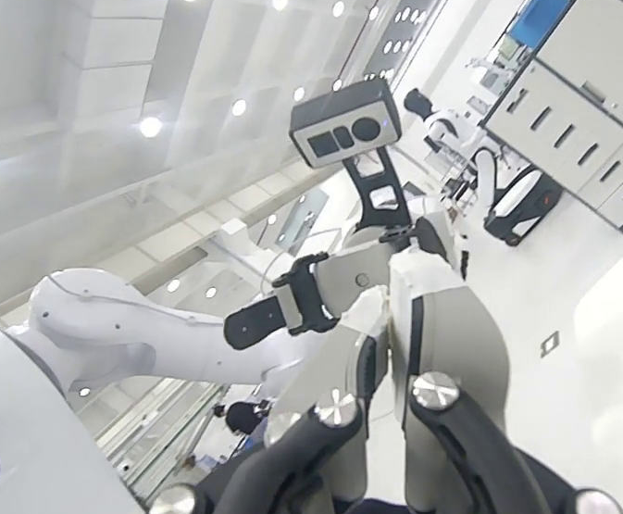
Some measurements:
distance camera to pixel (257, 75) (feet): 17
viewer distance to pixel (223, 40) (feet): 15
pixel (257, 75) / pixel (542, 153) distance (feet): 13
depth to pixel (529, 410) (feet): 6
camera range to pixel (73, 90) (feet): 12
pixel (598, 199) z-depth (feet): 7
